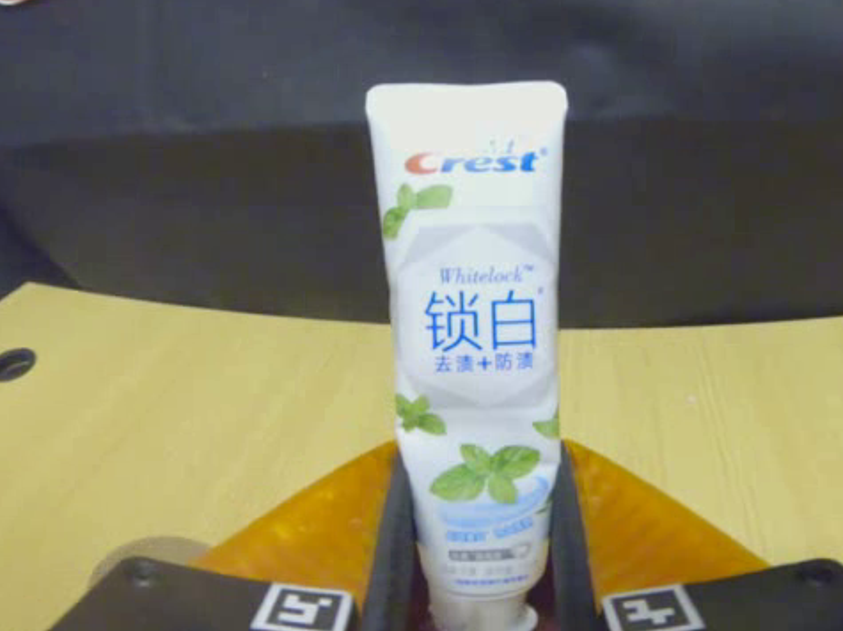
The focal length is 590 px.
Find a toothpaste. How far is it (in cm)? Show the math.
Pixel: (476, 334)
Opposite edges: (394, 366), (558, 366)
Span in pixels = 558 - 394 = 164 px
Real span: about 3.3 cm
Depth = focal length * real span / span in pixels = 590 * 3.3 / 164 = 11.9 cm
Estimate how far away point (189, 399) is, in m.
0.363
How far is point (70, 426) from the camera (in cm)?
32.4
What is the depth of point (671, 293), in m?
0.443
